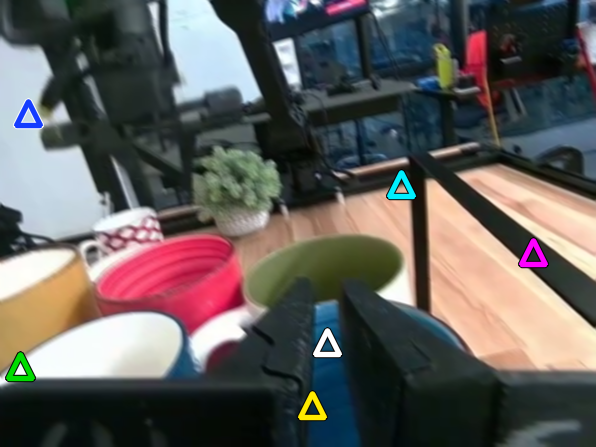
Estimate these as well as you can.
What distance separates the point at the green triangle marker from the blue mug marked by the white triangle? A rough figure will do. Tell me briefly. The distance is about 133 mm.
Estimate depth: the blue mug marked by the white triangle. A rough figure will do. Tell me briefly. Looks like 175 mm.
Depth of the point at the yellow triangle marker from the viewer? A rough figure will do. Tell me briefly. 174 mm or so.
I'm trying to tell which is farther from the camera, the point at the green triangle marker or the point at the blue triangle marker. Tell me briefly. The point at the blue triangle marker, by depth.
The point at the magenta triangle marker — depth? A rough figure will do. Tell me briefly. Around 125 mm.
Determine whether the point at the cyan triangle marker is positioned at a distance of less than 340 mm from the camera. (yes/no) No
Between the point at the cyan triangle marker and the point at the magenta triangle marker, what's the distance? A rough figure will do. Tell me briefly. That's roughly 667 mm.
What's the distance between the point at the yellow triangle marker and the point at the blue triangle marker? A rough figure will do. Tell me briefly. Approximately 3286 mm.
